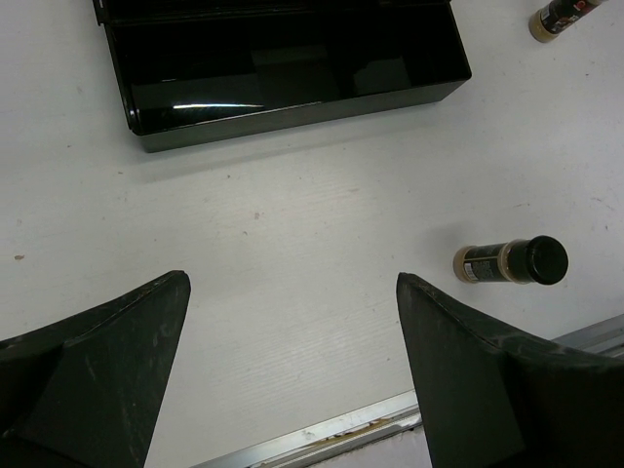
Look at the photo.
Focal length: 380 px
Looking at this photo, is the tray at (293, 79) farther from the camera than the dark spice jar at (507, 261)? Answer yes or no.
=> yes
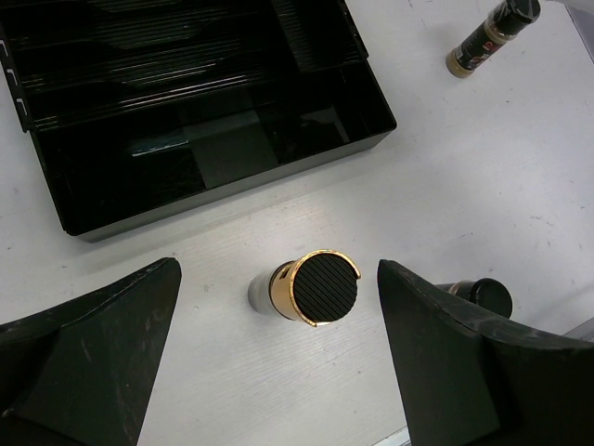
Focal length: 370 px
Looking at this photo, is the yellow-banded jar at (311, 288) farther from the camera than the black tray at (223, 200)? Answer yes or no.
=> no
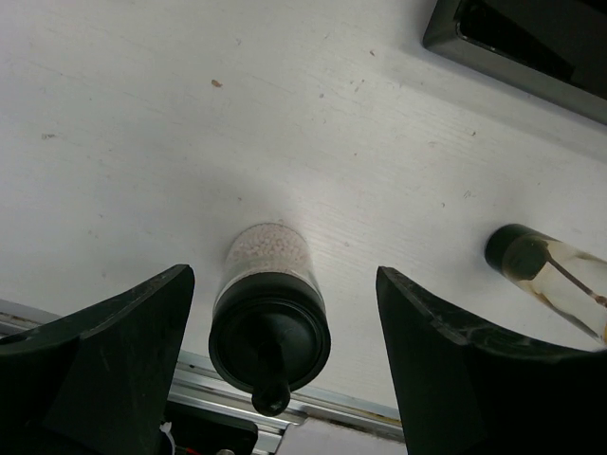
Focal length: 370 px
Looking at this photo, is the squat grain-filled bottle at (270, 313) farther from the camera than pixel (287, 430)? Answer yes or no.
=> no
